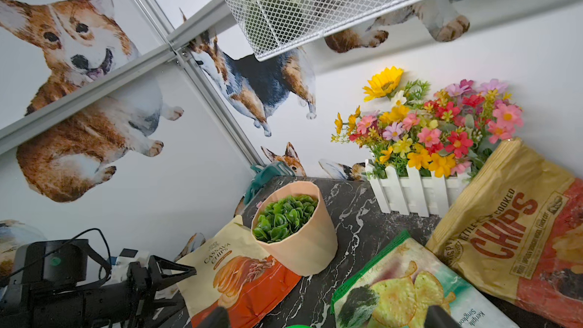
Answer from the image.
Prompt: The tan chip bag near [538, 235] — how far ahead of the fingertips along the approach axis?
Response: 21.5 cm

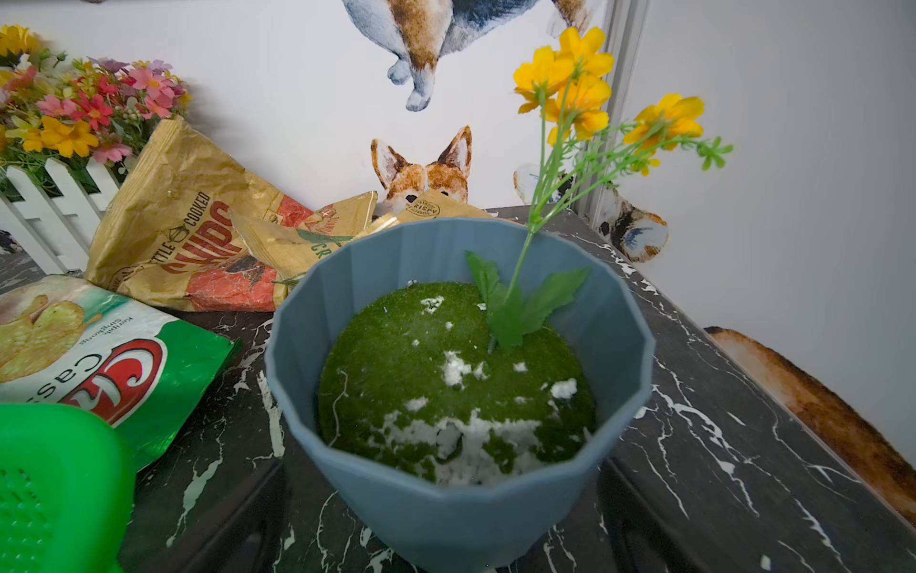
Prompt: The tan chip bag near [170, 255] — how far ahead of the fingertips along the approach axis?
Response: 28.0 cm

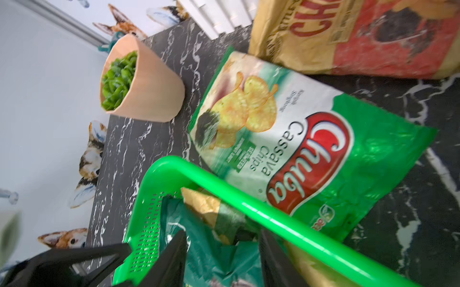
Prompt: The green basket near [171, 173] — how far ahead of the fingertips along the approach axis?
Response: 13.5 cm

